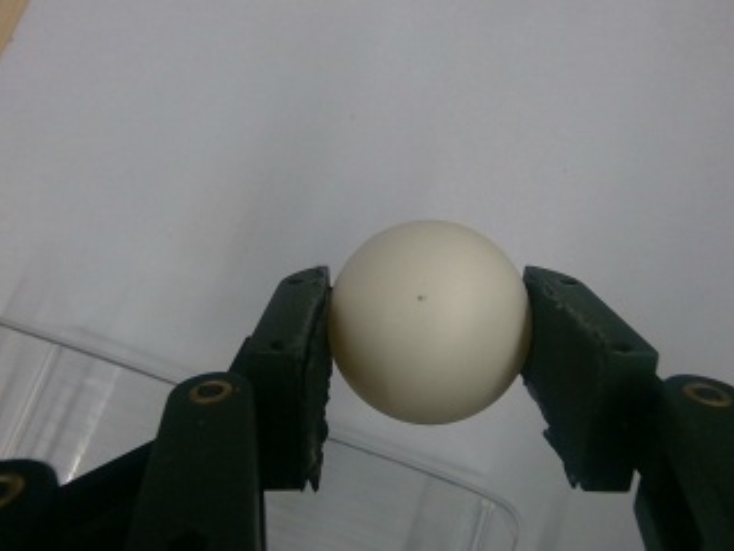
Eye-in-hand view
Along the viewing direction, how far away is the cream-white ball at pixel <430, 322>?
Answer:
Roughly 0.073 m.
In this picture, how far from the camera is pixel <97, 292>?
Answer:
Roughly 0.291 m from the viewpoint.
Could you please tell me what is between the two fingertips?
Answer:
A cream-white ball
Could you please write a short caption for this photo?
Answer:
A dark robot gripper holds a cream-white ball above a white surface, near a clear plastic container.
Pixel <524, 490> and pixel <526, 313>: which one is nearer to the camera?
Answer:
That's pixel <526, 313>.
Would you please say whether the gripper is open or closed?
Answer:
The gripper is closed on a ball, with its fingers held apart by it.
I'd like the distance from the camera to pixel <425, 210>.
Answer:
About 0.277 m.
